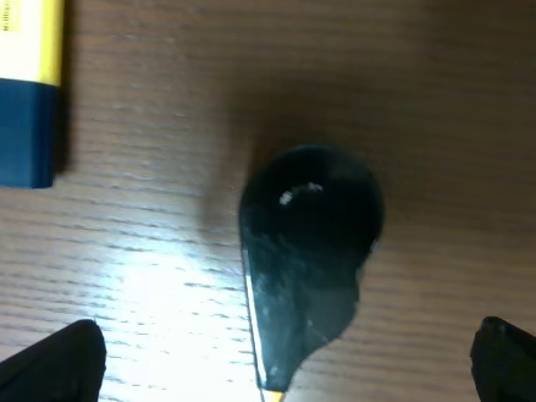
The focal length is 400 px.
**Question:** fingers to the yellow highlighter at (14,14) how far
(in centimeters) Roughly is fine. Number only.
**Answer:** 12

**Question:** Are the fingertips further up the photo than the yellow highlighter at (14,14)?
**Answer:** no

